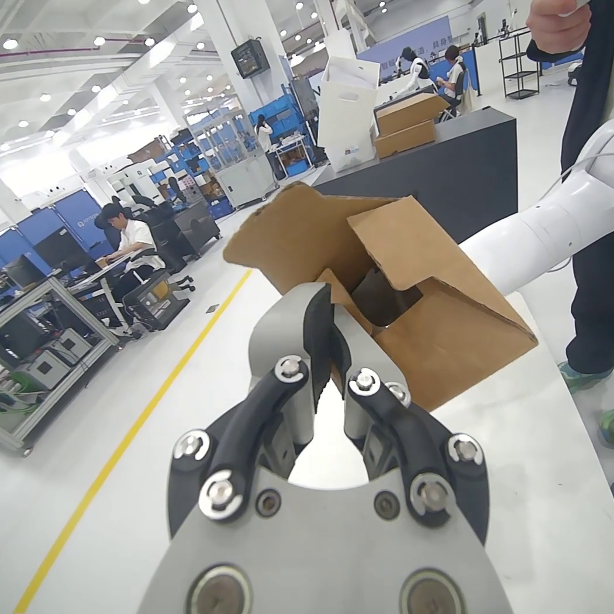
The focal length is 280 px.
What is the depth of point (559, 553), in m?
0.280
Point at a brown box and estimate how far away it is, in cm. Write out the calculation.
Position in the image: (413, 137)
Opposite edges: (376, 149), (434, 129)
Size in the image = sqrt((434 - 376)**2 + (149 - 129)**2) = 61 px
Physical size ~ 20.9 cm
Distance from the camera = focal length * physical size / size in the image = 280 * 20.9 / 61 = 95.9 cm
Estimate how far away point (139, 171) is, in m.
3.929
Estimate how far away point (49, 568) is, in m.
1.186
